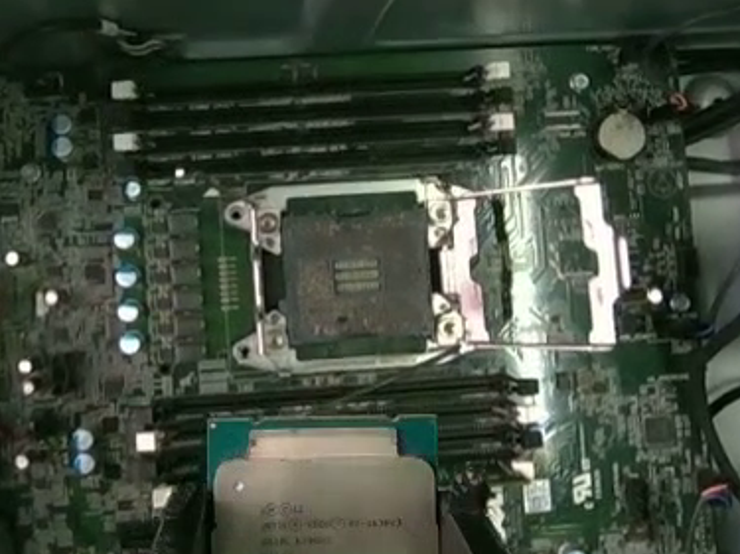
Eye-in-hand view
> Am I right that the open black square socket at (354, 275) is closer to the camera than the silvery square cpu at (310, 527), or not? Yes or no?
No.
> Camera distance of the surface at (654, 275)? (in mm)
343 mm.
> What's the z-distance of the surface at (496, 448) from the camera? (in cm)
32.6 cm.
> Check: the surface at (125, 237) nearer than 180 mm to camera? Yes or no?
No.
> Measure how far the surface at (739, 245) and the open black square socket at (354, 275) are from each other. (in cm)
17.5 cm.
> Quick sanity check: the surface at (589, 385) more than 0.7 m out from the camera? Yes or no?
No.
